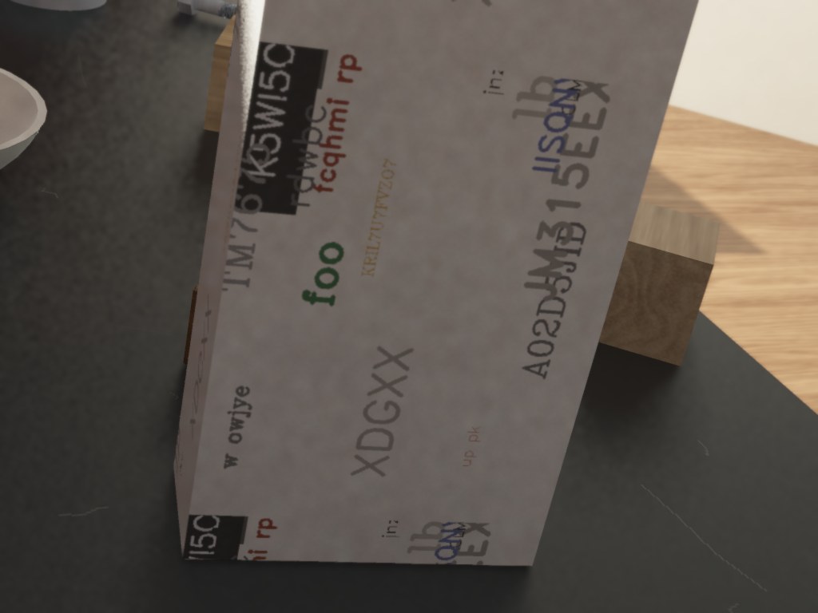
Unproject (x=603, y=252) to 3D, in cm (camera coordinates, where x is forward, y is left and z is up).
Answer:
(30.5, -4.3, 1.2)

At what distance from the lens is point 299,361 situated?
0.303m

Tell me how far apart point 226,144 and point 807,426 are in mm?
230

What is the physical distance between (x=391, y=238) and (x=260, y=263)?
2.8 cm

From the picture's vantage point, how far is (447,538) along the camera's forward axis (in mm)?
337

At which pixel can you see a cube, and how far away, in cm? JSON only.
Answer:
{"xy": [661, 282], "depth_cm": 44.9}

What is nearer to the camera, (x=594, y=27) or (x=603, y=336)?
(x=594, y=27)

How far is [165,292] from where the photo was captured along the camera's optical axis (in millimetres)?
436

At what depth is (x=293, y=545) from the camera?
32.8 centimetres

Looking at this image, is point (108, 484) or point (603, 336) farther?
point (603, 336)

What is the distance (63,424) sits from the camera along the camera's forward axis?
1.191ft

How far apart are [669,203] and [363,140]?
7.426ft

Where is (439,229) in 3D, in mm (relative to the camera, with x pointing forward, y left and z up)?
(294, -7, 16)

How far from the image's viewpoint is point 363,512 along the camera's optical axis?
1.075 ft

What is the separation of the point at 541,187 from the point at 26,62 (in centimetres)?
36.2

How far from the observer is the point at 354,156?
282 mm

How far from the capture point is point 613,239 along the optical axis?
304 mm

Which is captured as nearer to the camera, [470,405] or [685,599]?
[470,405]
